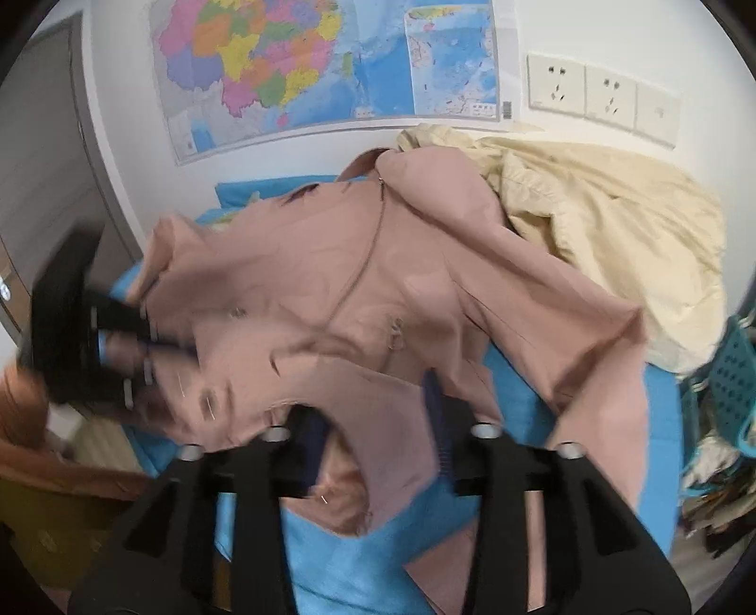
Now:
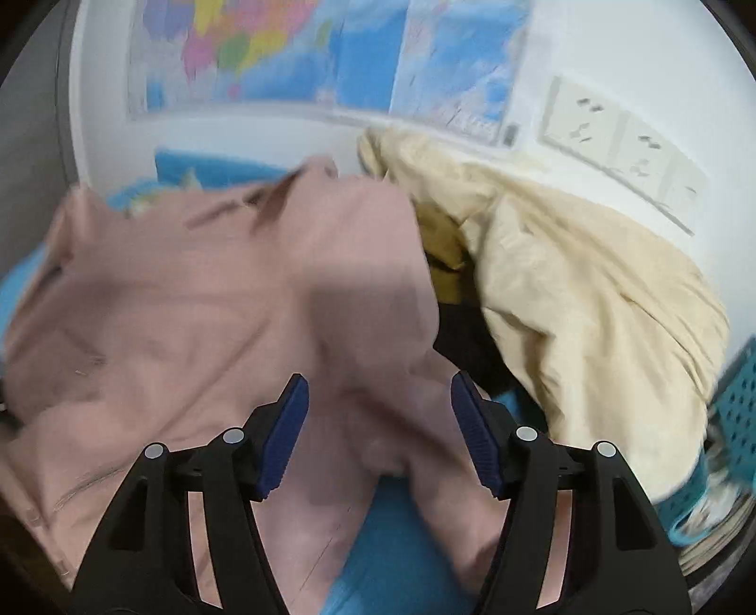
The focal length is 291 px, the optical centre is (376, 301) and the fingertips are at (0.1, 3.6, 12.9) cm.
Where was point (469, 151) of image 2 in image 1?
[480, 129]
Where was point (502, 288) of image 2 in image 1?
[518, 201]
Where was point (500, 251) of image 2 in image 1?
[511, 182]
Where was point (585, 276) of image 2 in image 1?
[574, 185]
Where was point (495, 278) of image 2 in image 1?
[512, 197]
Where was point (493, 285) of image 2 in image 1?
[511, 200]
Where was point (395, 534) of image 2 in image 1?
[505, 373]
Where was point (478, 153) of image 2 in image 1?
[487, 129]
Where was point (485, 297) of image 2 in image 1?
[509, 209]
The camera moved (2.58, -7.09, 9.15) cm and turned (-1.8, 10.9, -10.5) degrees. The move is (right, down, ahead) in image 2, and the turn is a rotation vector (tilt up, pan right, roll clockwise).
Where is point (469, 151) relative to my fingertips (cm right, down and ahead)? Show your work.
Match in image 1: (480, 129)
Lens distortion: too large to triangulate
Depth ≈ 27.4 cm
Right of the camera ≈ 10.1 cm
Down from the camera ≈ -16.3 cm
From the fingertips = (right, down, depth) − fingertips = (10.1, -16.3, 27.4) − (0.1, 3.6, 12.9) = (10.0, -19.9, 14.5) cm
Is that point where the fingertips would close? no
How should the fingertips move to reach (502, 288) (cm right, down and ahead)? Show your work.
Match in image 1: (518, 201)
Lens distortion: too large to triangulate
Depth ≈ 16.6 cm
Right of the camera ≈ 7.7 cm
Down from the camera ≈ -0.8 cm
From the fingertips = (right, down, depth) − fingertips = (7.7, -0.8, 16.6) − (0.1, 3.6, 12.9) = (7.6, -4.4, 3.7) cm
Is that point where the fingertips would close? no
